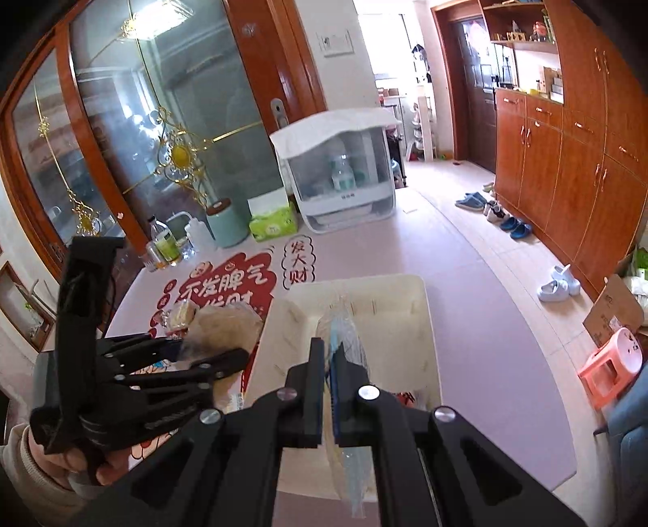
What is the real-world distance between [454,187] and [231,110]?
7.248ft

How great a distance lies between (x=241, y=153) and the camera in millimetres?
662

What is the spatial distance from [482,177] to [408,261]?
2.48 meters

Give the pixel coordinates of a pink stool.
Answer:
(612, 365)

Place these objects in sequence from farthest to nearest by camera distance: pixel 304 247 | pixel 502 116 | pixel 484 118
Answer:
pixel 484 118, pixel 502 116, pixel 304 247

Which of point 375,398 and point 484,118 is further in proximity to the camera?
point 484,118

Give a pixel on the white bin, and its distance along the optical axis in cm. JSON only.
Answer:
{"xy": [405, 296], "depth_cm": 39.7}

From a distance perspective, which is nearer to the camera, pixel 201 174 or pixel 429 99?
pixel 201 174

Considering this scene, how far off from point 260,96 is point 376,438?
767mm

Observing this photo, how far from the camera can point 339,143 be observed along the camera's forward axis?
51.0cm

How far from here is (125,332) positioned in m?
0.58

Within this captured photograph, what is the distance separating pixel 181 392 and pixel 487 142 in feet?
10.39

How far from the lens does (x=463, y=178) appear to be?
85.93 inches

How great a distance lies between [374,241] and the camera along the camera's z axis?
582mm

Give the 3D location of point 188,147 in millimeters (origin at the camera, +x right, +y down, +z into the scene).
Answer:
(-429, -412, 612)

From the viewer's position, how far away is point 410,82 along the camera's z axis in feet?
7.14

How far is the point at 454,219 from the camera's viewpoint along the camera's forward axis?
173.1 cm

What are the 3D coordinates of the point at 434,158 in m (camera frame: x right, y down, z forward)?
(1.409, -1.553, 2.691)

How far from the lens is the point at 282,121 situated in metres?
0.60
